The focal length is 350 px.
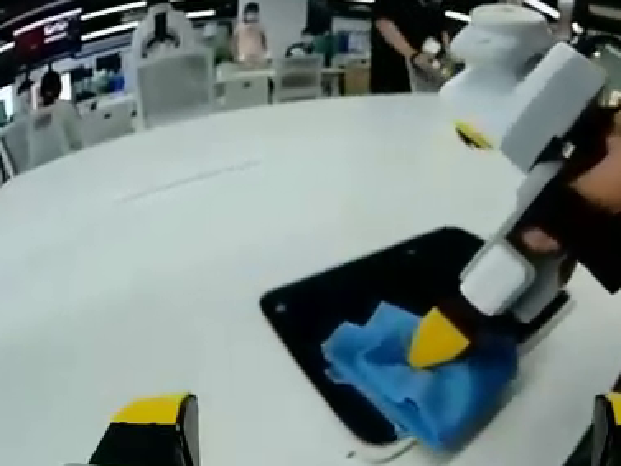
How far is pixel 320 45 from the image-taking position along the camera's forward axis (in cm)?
427.6

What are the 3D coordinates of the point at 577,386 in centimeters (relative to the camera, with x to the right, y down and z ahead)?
(18.0, 10.9, 17.3)

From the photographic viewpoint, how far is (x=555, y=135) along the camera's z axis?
0.113 meters

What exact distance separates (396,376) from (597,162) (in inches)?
6.19

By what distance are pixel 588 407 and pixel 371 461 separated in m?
0.152

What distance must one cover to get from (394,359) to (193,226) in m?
0.305

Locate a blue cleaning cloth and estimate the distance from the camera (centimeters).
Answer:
[417, 377], 17.8 centimeters

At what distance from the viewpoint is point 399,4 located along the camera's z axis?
1480 millimetres

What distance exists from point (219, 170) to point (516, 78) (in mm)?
530

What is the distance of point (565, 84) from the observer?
0.105m

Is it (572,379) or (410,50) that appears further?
(410,50)

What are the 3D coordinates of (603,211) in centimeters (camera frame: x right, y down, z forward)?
(10.8, -0.9, 9.6)

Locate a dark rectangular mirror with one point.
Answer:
(335, 303)

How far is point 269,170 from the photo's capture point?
1.869 feet

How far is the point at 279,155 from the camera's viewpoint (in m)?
0.642

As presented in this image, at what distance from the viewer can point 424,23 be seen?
4.778 feet

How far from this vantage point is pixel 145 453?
0.071m

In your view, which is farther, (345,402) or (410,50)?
(410,50)

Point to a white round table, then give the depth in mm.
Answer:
(137, 270), 340 mm
